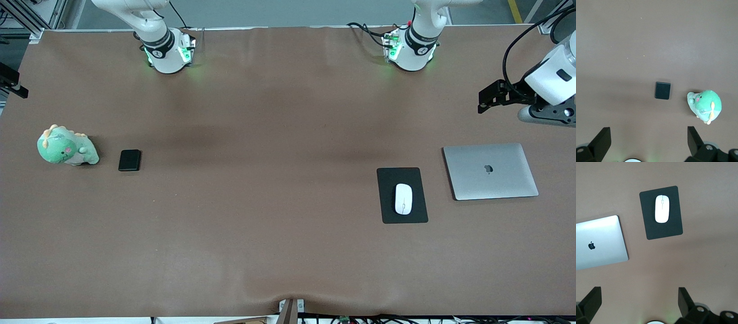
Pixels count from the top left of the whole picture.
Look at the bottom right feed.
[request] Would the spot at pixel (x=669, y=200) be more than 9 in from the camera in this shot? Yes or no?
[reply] Yes
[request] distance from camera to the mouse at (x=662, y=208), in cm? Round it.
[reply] 55 cm
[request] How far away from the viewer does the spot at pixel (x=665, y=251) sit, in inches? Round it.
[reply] 24 in
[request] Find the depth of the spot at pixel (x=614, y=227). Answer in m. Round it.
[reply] 0.57 m
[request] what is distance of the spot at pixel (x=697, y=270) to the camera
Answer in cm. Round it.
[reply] 64 cm
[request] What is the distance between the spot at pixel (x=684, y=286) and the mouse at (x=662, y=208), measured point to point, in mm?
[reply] 395 mm
